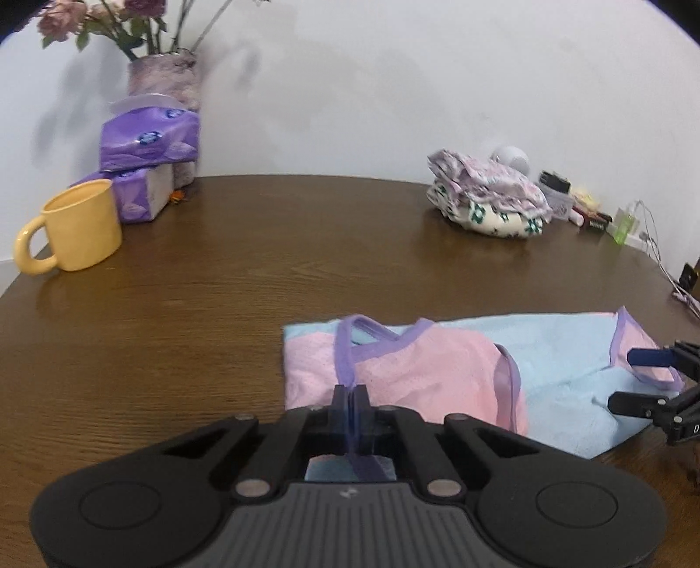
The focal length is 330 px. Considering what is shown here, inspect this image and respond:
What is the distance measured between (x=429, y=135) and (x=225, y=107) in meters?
0.39

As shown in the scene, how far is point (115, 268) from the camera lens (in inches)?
10.75

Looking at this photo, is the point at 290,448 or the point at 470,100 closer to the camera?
the point at 290,448

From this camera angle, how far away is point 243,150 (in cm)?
52.7

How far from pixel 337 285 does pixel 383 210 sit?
0.707 feet

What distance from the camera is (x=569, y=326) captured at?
284 millimetres

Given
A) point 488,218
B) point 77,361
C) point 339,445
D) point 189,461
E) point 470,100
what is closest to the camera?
point 189,461

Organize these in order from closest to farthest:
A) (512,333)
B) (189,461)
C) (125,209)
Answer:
1. (189,461)
2. (512,333)
3. (125,209)

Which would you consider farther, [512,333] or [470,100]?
[470,100]

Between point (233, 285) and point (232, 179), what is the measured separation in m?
0.33

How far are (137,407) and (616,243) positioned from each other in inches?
38.21

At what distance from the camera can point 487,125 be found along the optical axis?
0.56 metres

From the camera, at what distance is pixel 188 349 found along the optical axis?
210 millimetres

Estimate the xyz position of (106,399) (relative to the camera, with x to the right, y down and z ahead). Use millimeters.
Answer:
(-159, 55, 164)

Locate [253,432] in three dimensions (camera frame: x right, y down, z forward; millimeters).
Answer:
(-28, 34, 87)

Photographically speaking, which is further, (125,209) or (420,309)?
(125,209)

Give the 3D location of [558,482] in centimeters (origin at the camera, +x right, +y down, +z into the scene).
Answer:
(4.6, 3.7, 5.4)

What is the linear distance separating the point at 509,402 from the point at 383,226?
0.29 m

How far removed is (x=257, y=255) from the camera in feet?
1.04

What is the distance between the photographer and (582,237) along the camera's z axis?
563mm

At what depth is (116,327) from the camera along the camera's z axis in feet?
0.70

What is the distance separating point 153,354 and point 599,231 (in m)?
0.95

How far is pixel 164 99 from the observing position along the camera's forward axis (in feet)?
0.99
